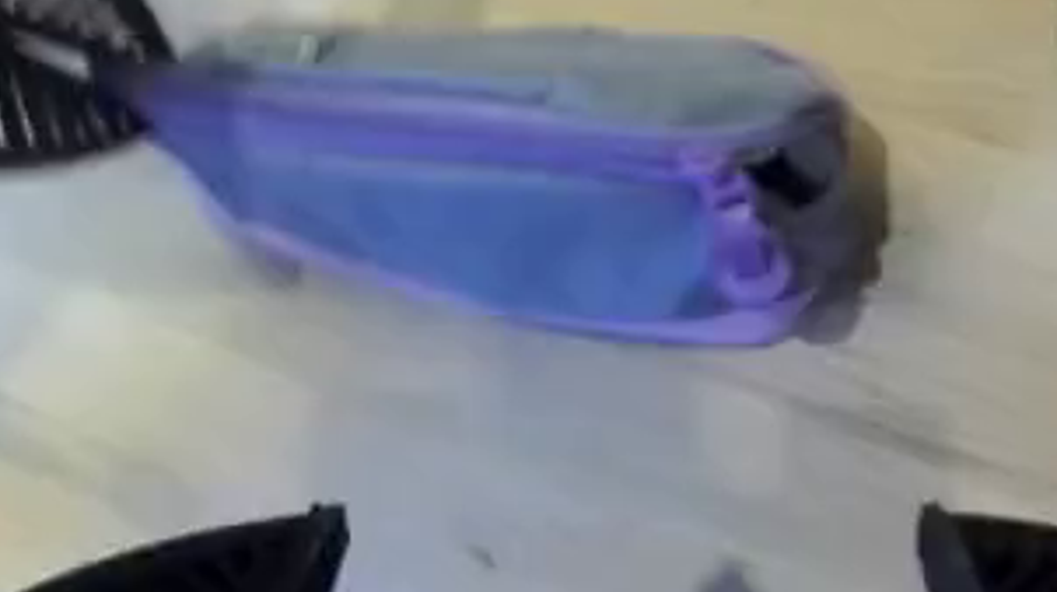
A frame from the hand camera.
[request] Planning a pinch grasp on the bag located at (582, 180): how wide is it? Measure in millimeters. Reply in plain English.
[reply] Maybe 79 mm.
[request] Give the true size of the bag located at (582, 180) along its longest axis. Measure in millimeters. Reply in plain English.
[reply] I'd guess 181 mm.
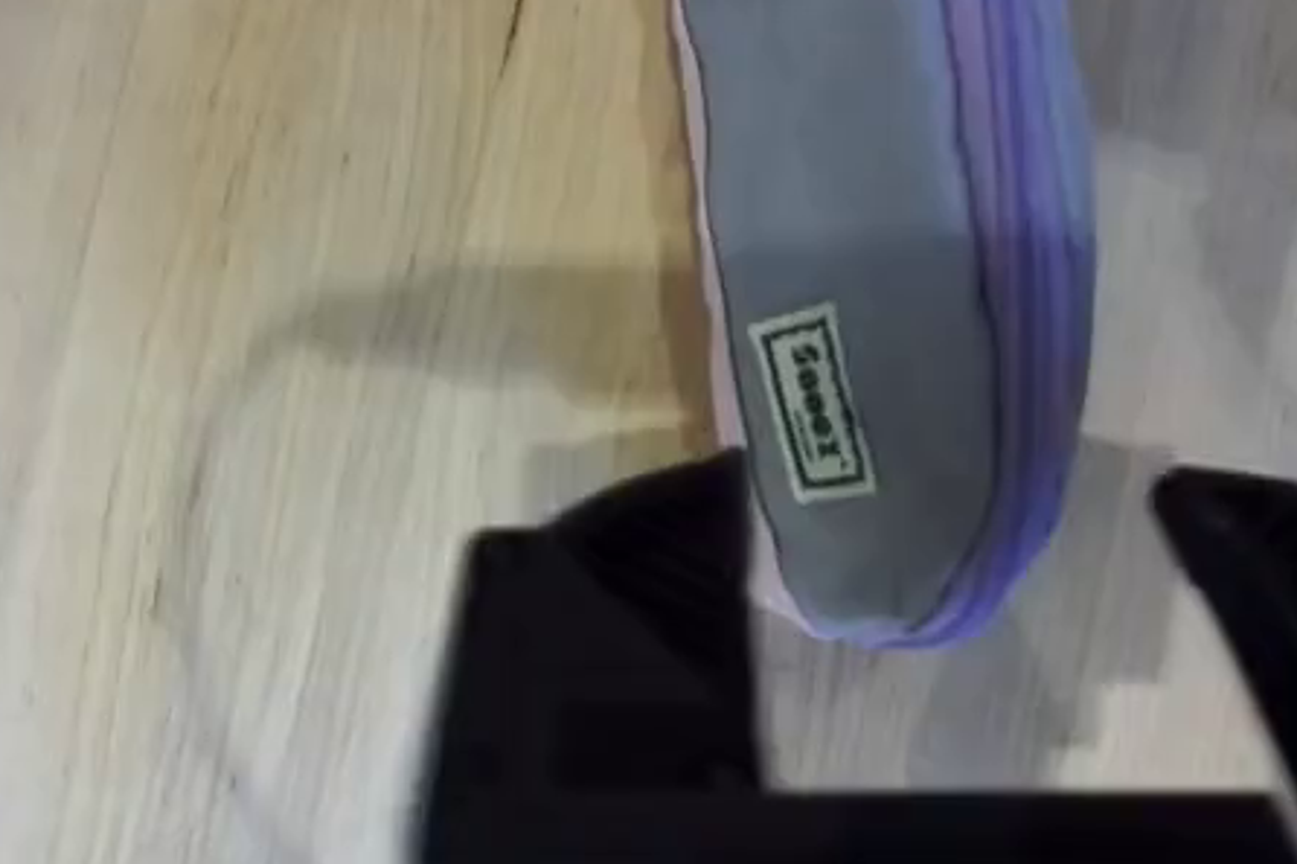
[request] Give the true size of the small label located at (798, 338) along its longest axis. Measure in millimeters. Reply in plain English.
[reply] I'd guess 39 mm.
